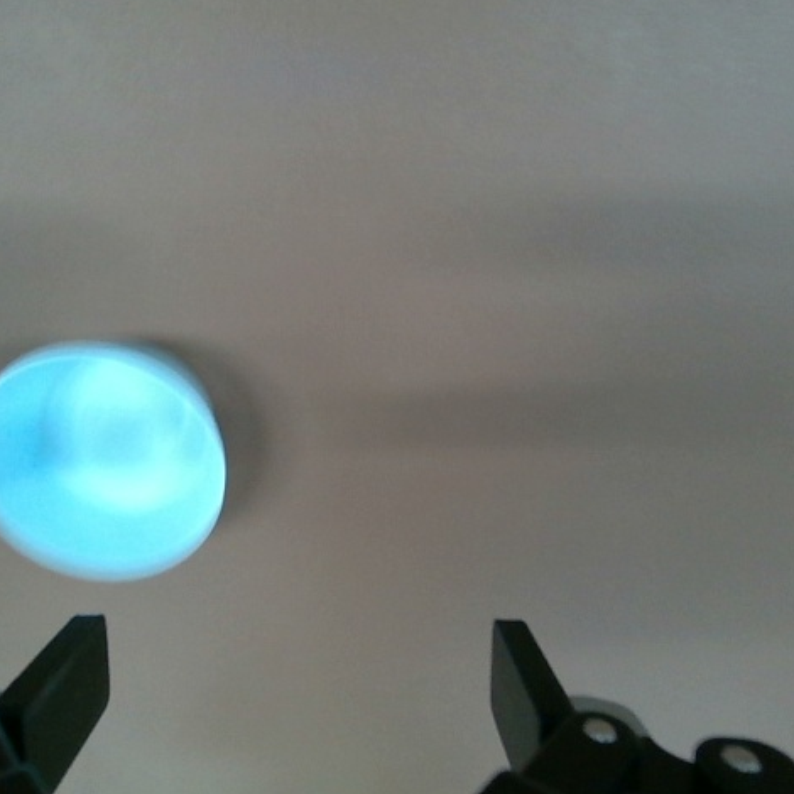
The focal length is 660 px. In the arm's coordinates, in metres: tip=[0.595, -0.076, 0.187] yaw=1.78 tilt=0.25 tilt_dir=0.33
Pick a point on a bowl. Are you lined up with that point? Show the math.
Bowl: pixel (95, 458)
Where the gripper would land: (311, 380)
Gap right in the picture ≈ -0.117 m
Gap up in the picture ≈ -0.042 m
Picture right, in the arm's axes = (cos(yaw), sin(yaw)) = (cos(1.78), sin(1.78)) = (-0.208, 0.978)
Picture up, in the arm's axes = (-sin(yaw), cos(yaw)) = (-0.978, -0.208)
Move = gap right × picture right + gap up × picture up = -0.117 × (-0.208, 0.978) + (-0.042) × (-0.978, -0.208) = (0.065, -0.106) m
Target = tip + move = (0.595, -0.076) + (0.065, -0.106) = (0.660, -0.182) m
Length of the move = √(0.065² + (-0.106)²) = 0.124 m
Lined up (within 0.02 m)? 0.124 ≥ 0.02, so no
